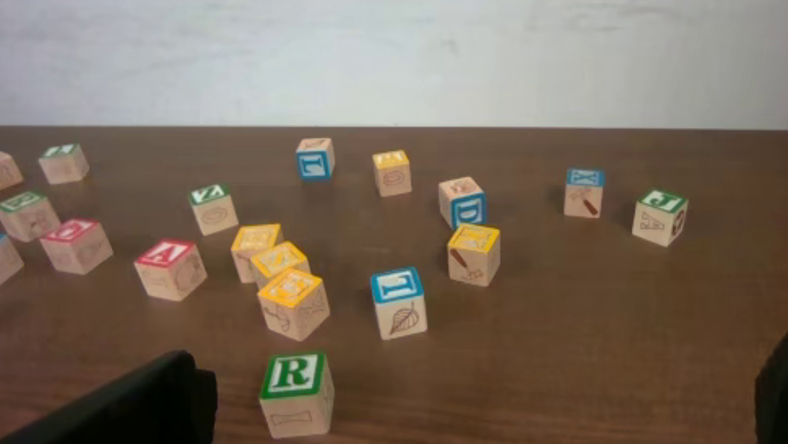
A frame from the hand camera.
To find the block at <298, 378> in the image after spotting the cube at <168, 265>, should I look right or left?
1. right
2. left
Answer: 1
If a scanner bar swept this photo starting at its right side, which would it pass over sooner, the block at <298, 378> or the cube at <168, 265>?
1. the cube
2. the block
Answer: 2
